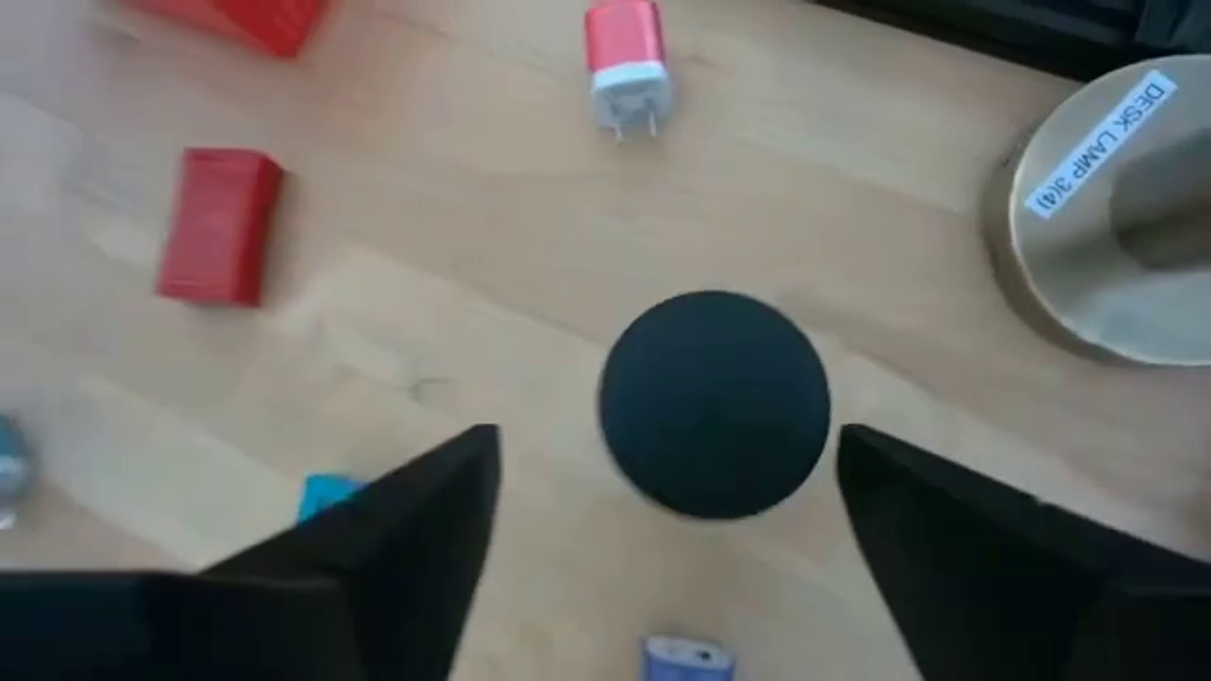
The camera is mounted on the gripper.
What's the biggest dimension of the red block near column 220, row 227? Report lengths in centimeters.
I make the red block near column 220, row 227 about 6.4 cm.
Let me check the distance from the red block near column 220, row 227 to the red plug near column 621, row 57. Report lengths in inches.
roughly 6.7 in
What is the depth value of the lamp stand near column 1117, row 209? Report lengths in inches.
About 7.3 in.
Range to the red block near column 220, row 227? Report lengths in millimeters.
Roughly 240 mm.
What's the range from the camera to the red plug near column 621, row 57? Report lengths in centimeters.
About 21.3 cm from the camera.
